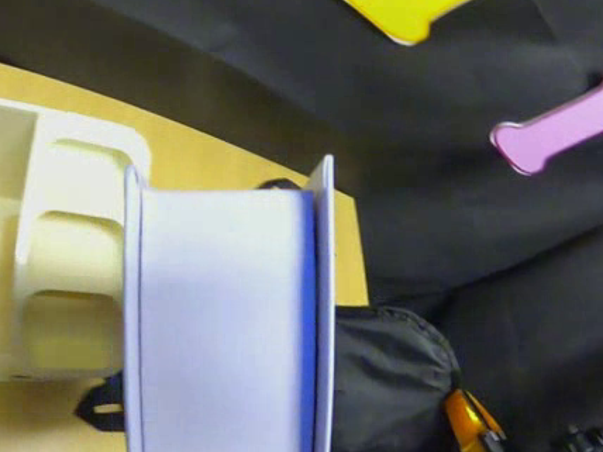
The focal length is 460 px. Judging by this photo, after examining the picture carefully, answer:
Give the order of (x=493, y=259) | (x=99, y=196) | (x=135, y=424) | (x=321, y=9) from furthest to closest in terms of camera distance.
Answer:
1. (x=493, y=259)
2. (x=321, y=9)
3. (x=99, y=196)
4. (x=135, y=424)

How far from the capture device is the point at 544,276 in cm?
80.9

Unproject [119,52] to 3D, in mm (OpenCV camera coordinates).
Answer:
(-203, -239, 460)

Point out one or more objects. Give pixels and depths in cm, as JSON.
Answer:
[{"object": "book", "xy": [226, 421], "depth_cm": 8.2}]

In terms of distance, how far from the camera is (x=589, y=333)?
82.5cm

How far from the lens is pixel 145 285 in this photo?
8.5 centimetres

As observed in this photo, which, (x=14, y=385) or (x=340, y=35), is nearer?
(x=14, y=385)

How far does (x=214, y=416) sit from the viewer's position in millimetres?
82

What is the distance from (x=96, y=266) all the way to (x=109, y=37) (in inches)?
12.54

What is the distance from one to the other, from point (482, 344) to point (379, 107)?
68.1 centimetres

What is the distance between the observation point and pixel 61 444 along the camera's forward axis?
1.091ft

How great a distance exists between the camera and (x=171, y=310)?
8.5 centimetres

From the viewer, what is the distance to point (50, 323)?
0.270 m

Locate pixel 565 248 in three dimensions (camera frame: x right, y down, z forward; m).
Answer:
(0.550, 0.035, 0.807)

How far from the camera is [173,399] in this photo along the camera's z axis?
8.1 cm

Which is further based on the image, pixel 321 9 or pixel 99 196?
pixel 321 9

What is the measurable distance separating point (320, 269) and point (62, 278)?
0.833 ft
